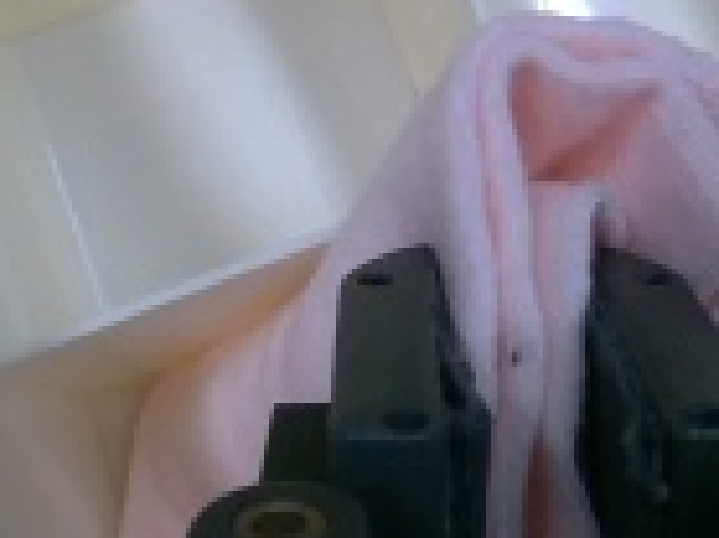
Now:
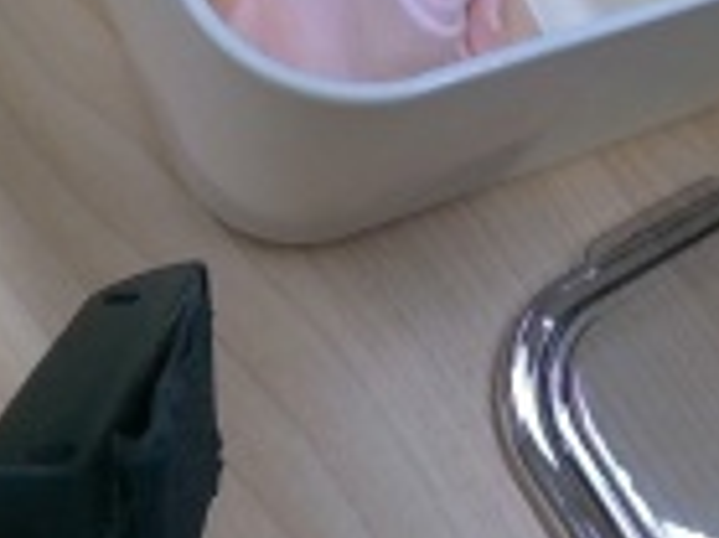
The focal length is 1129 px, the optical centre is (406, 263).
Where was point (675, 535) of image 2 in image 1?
out of view
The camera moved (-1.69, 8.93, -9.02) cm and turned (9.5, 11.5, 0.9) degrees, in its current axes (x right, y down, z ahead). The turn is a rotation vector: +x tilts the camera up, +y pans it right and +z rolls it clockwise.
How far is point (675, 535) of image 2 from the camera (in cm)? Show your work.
Same point in image 1: out of view, so can't triangulate
Depth ≈ 22.6 cm
